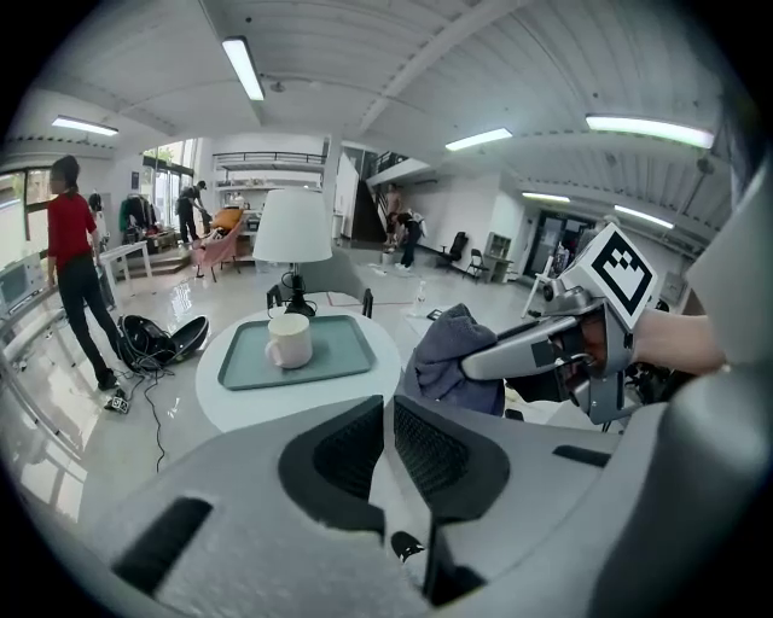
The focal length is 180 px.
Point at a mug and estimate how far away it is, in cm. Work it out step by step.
Pixel: (289, 340)
Edge pixels: (269, 340), (311, 340)
Size in pixels = 311 - 269 = 42 px
Real size: about 8.3 cm
Depth = focal length * real size / size in pixels = 180 * 8.3 / 42 = 35.6 cm
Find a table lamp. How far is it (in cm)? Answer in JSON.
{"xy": [292, 242], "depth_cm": 37.8}
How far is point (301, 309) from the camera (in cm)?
51.4
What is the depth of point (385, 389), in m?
0.355
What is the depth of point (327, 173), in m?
2.890
